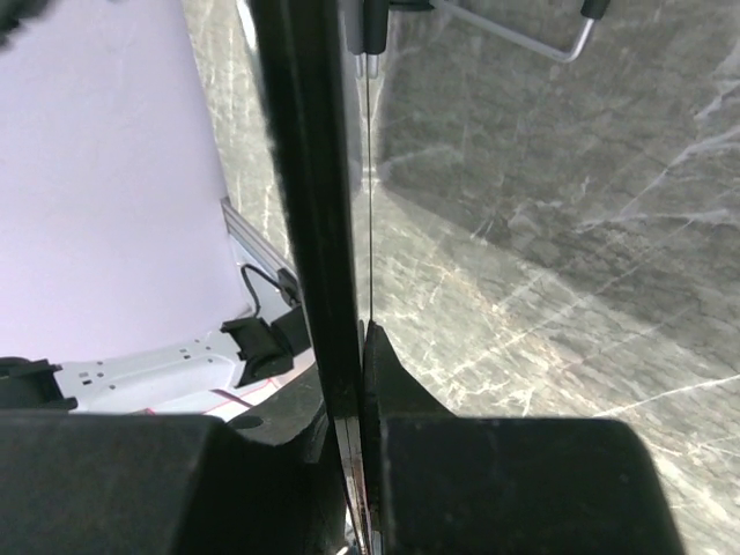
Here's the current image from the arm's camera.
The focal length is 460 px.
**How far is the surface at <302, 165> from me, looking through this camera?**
Around 52 millimeters

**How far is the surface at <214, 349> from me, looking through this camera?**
Around 557 millimeters

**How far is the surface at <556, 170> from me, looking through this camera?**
Around 265 millimeters

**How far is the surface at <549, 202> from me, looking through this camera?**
Around 280 millimeters

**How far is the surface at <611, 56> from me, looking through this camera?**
Around 215 millimeters

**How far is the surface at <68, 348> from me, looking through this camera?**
Around 770 millimeters

